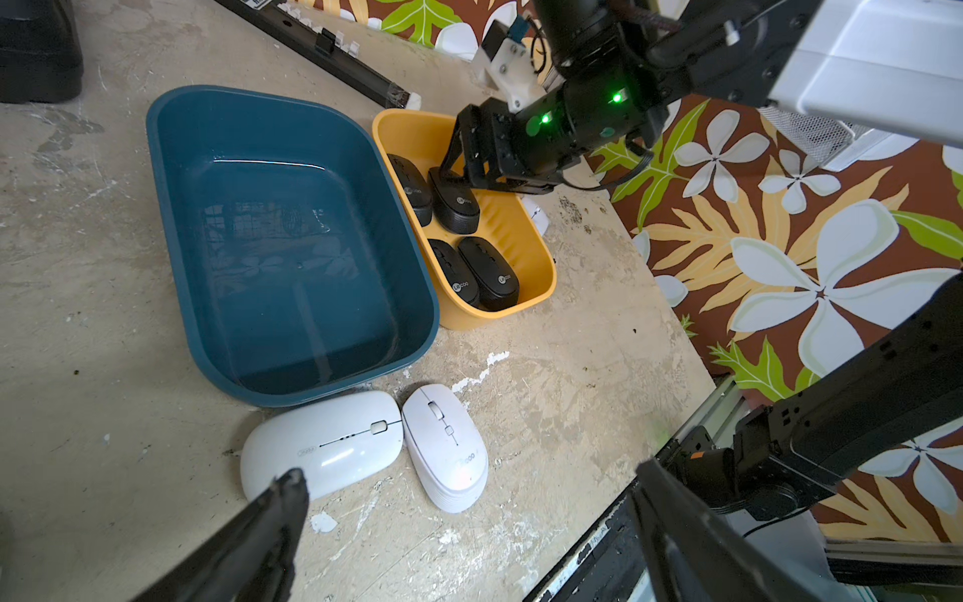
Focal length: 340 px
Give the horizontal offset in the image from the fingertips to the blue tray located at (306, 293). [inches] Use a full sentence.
To be in line with the blue tray located at (306, 293), the fingertips should slide 5.9 in left.
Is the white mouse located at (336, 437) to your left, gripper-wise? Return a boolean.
True
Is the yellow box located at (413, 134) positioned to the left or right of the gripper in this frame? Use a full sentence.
For alignment with the yellow box located at (413, 134), the direction of travel is left.
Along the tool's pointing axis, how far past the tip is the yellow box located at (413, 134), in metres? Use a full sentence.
Counting only the direction the gripper points, the yellow box located at (413, 134) is ahead of the jaw tips by 0.381 m.
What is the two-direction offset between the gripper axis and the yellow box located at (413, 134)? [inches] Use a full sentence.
To line the gripper up with the yellow box located at (413, 134) in its own frame, it should move 3.1 in left and 2.6 in up.
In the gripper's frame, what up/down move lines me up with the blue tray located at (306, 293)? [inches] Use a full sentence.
The up/down offset of the blue tray located at (306, 293) from the tool axis, in the gripper's frame, is 1.7 in down.
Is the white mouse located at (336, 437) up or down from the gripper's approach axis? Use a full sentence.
To aim directly at the white mouse located at (336, 437), the end effector must shift, in its own frame, down.
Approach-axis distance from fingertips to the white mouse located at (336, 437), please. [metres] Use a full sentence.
In the gripper's forward direction, the gap from the tips to the white mouse located at (336, 437) measures 0.105 m.
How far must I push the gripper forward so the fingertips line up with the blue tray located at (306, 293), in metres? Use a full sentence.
Depth-wise, along the approach, the blue tray located at (306, 293) lies in front of the fingers by 0.201 m.
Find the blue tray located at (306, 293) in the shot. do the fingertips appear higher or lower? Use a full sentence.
The fingertips are lower in the shot.
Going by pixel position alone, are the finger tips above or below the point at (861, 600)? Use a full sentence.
In the photo, the finger tips are above the point at (861, 600).
